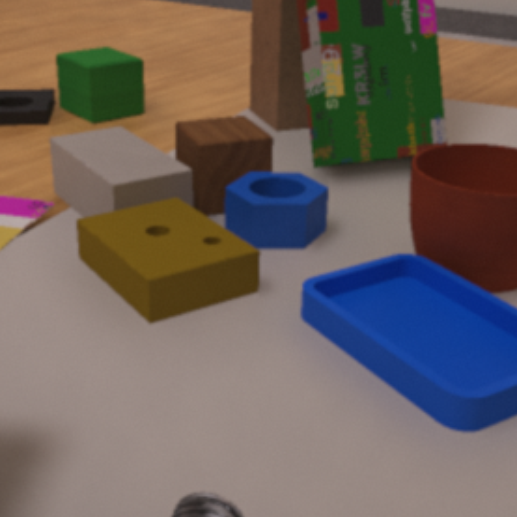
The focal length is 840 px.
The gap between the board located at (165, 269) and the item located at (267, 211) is 1.9 centimeters.
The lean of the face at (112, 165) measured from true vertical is 90 deg.
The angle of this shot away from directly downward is 64 deg.
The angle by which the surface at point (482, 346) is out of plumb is 90 deg.
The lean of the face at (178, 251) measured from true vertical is 90 deg.
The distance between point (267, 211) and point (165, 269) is 6.7 centimeters.
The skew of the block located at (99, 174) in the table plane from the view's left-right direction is 57 deg.
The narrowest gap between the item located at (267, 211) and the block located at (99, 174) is 1.4 centimeters.
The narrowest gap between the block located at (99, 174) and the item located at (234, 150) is 0.8 centimeters.
